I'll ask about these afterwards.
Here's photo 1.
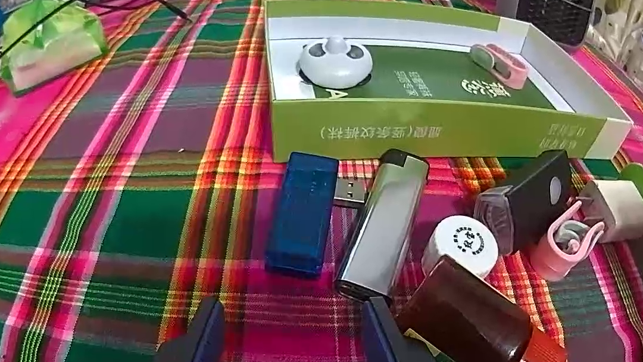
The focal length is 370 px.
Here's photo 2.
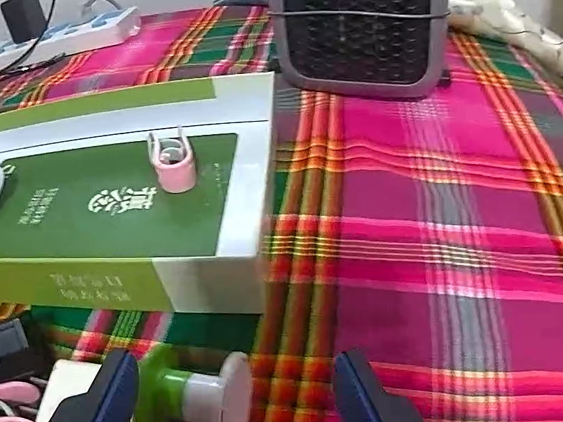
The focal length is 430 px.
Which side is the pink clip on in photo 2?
left
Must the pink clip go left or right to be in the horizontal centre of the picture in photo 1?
left
